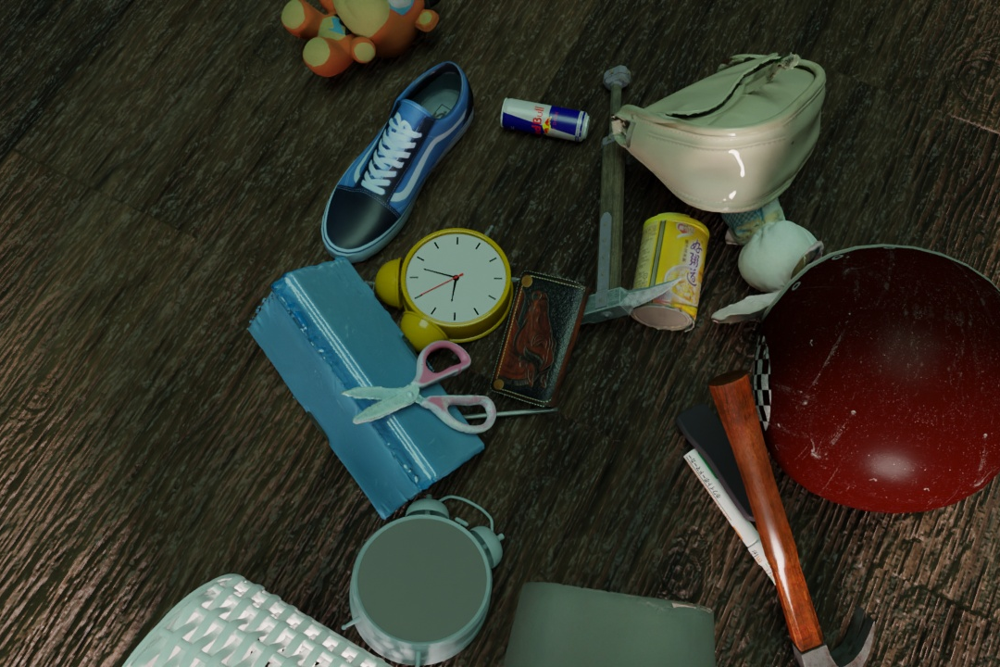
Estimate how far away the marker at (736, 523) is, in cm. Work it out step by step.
Edges: (686, 452), (774, 579)
Actual size parallel to the image plane: about 14.3 cm
Size in the image = sqrt((774 - 686)^2 + (579 - 452)^2) = 155 px
Focal length: about 850 px
Distance from the camera = focal length * actual size / size in the image = 850 * 14.3 / 155 = 78.4 cm
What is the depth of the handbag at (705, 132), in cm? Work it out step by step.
Edges: (610, 130), (820, 130)
Actual size parallel to the image plane: about 20.5 cm
Size in the image = 820 - 610 = 210 px
Distance from the camera = focal length * actual size / size in the image = 850 * 20.5 / 210 = 83.0 cm
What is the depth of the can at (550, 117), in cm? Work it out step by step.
Edges: (501, 112), (588, 128)
Actual size parallel to the image plane: about 9.7 cm
Size in the image = sqrt((588 - 501)^2 + (128 - 112)^2) = 88 px
Distance from the camera = focal length * actual size / size in the image = 850 * 9.7 / 88 = 93.7 cm
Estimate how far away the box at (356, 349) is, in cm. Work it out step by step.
Edges: (284, 275), (435, 483)
Actual size parallel to the image plane: about 24.2 cm
Size in the image = sqrt((435 - 284)^2 + (483 - 275)^2) = 257 px
Distance from the camera = focal length * actual size / size in the image = 850 * 24.2 / 257 = 80.0 cm
